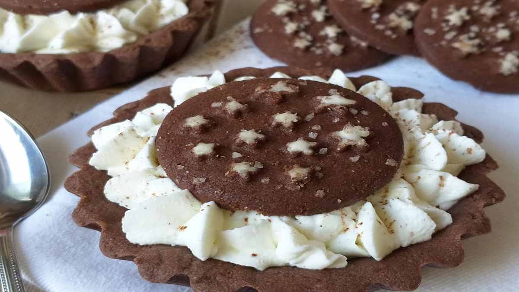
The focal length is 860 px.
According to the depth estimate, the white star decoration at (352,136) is 22cm from the camera.
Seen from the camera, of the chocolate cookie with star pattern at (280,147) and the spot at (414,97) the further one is the spot at (414,97).
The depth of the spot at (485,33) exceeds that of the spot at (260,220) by 8cm.
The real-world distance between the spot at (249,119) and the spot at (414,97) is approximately 6cm.
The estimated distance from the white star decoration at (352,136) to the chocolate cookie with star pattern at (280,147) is 2cm.
